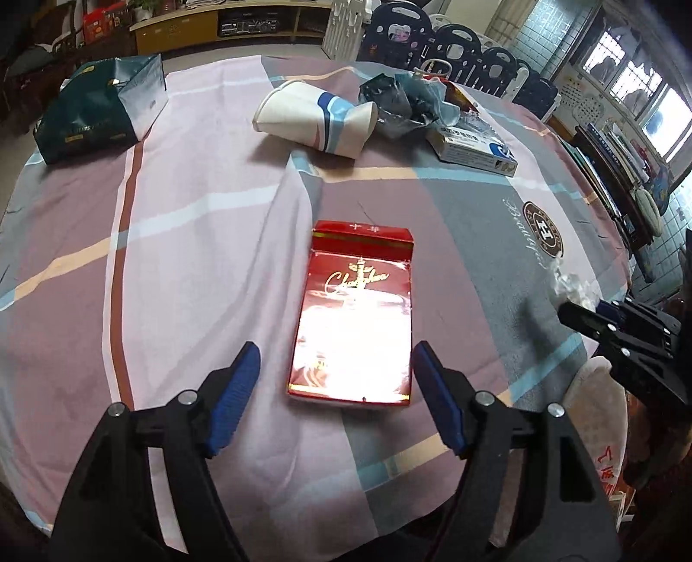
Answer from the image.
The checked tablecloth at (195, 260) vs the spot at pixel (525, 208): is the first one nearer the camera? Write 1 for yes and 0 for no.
1
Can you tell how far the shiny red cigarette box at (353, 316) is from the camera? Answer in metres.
0.126 metres
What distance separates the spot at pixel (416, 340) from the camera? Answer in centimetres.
15.6 centimetres
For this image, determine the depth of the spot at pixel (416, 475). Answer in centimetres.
12.0 centimetres
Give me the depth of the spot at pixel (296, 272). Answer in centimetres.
14.9 centimetres
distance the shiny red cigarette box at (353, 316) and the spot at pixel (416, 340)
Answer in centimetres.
5.6 centimetres
